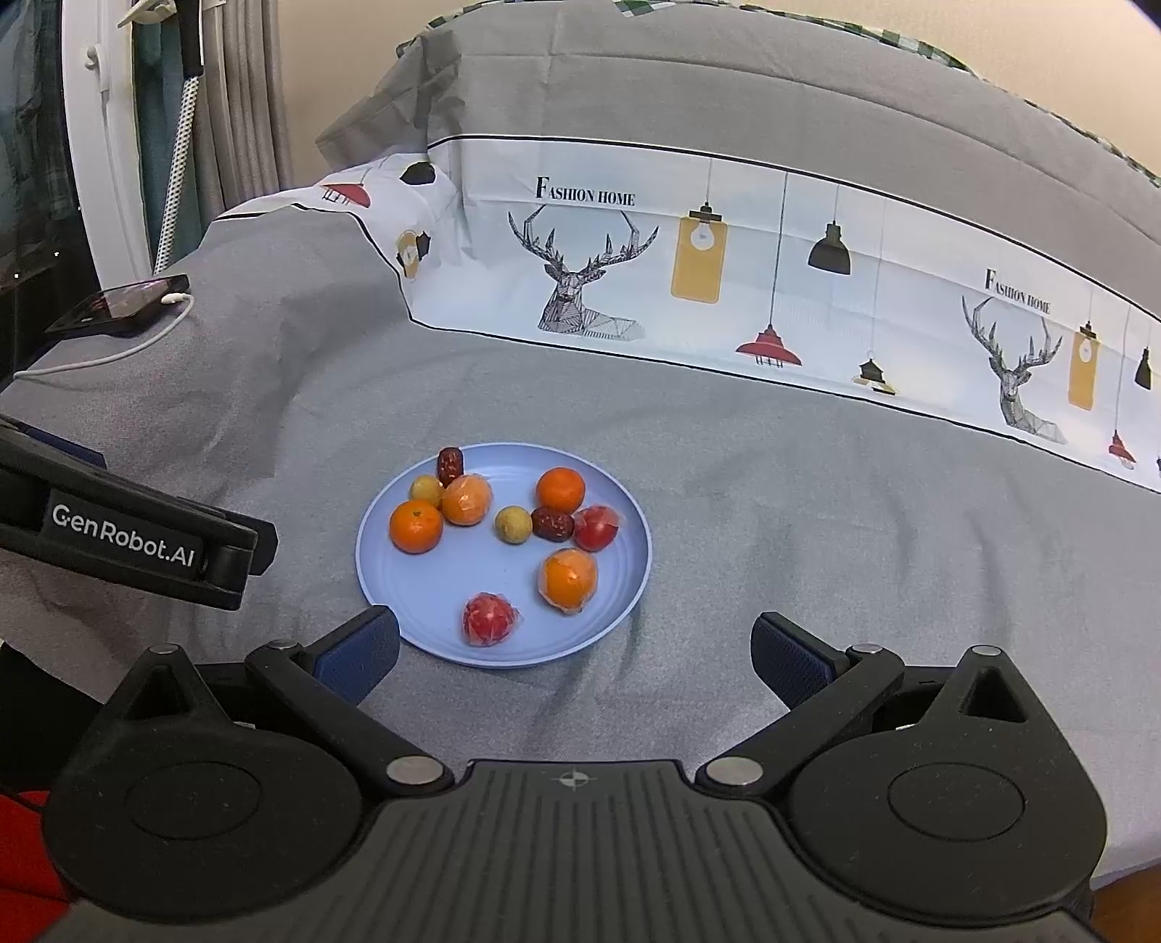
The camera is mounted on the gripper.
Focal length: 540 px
How do I get the wrapped red fruit near <490, 617> to the location of the blue plate near <435, 580>? Answer in camera directions: left/right, up/down, forward/back. Give it in centimetres. A rough figure will do.
Answer: Left by 4 centimeters, up by 1 centimeter, forward by 4 centimeters
Does the width of the wrapped red fruit near <490, 617> fall short of 2 centimeters? (yes/no)
Answer: No
